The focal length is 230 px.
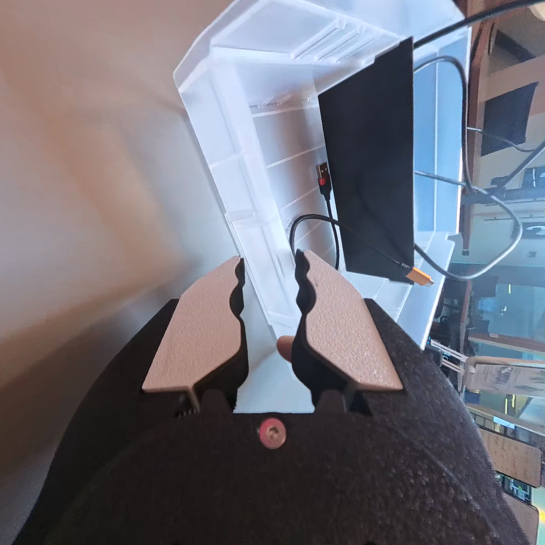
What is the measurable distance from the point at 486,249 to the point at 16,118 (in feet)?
21.71

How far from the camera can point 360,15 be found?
100mm

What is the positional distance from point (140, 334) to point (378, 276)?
9.46 inches

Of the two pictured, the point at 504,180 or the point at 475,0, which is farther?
the point at 475,0

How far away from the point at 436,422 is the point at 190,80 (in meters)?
0.15

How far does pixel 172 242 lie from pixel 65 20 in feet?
0.32

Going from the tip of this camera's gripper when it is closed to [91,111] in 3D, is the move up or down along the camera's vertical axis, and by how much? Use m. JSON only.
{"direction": "up", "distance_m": 0.062}

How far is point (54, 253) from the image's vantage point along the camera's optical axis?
0.10 m

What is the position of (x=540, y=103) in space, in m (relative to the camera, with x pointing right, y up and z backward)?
(3.318, 2.093, -2.827)

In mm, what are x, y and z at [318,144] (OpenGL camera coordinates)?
(46, 127, -227)

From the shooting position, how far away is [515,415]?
4842 mm

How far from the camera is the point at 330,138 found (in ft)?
0.69

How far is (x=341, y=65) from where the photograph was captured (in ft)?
0.50

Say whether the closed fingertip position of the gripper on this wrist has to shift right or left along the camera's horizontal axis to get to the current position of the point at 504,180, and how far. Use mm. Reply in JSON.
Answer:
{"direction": "right", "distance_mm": 494}

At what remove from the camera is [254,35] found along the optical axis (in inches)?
3.43

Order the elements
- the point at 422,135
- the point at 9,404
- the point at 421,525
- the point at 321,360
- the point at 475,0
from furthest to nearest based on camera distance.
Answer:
the point at 475,0 > the point at 422,135 > the point at 9,404 > the point at 321,360 > the point at 421,525

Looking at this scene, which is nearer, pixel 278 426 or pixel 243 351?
pixel 278 426

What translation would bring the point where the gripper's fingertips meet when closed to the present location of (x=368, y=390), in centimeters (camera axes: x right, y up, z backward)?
(2.7, -4.0, 8.2)

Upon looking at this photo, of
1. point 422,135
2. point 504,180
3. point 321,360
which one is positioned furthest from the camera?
point 504,180

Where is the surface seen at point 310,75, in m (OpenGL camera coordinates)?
(0.025, 0.127, -0.147)

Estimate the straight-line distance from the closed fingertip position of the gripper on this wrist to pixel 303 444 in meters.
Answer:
0.11

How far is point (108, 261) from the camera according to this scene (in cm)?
11.0

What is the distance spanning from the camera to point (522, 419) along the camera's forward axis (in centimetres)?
476.2

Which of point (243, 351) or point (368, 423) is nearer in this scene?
point (368, 423)

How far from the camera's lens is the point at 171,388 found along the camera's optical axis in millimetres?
62

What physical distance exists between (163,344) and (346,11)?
0.15 meters

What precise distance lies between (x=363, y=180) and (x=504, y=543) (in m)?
0.22
